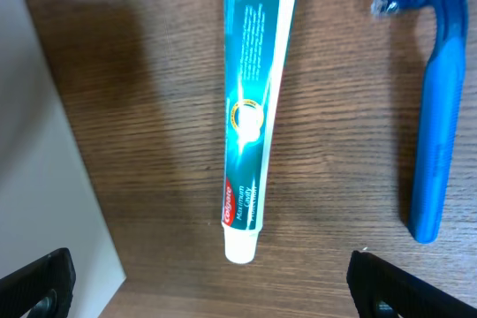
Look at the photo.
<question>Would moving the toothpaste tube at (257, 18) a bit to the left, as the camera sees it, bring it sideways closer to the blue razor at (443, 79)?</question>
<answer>no</answer>
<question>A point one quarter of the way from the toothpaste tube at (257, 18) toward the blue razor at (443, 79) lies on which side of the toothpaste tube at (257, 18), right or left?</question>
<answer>right</answer>
